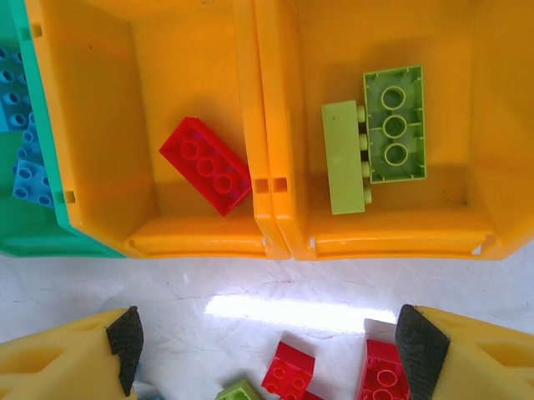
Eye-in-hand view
**With the origin at the red lego located at (193, 149) and x increasing to the right in the image, is the small blue lego located at (15, 106)'s x coordinate positive or negative?**
negative

**Suppose the small blue lego located at (15, 106) was accidentally set down in the red lego located at (193, 149)'s spot. To return it, should it go left or right in this view?**
left

